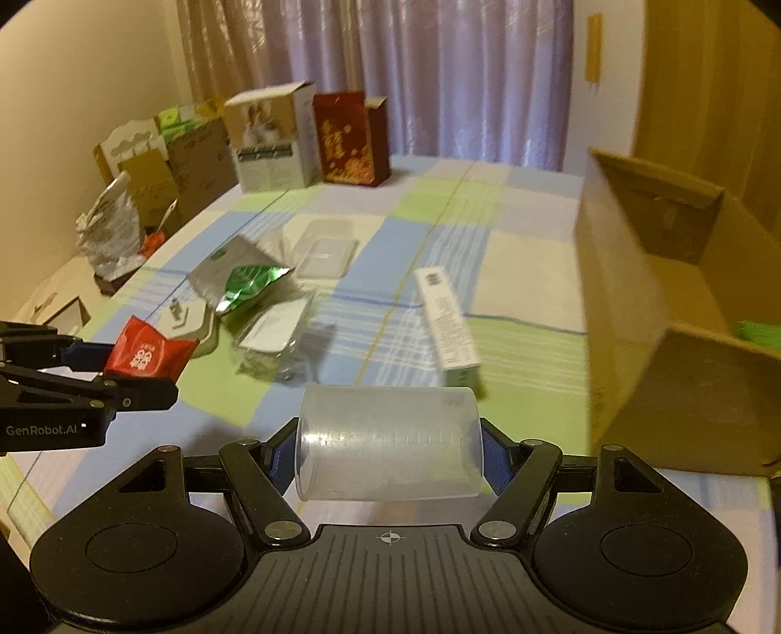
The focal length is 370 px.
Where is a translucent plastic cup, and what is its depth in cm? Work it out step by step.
Pixel: (388, 442)
Edge pixels: (296, 442), (482, 446)
Apparent size = sqrt((482 - 296)**2 + (446 - 442)**2) = 186 px
Real size ~ 6.2 cm
Depth = focal length * real size / apparent size = 370 * 6.2 / 186 = 12.3 cm
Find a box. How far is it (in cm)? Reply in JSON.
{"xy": [650, 312], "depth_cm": 15.8}
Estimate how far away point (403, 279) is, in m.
0.387
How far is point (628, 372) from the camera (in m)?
0.179
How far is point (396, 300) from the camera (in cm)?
36.3
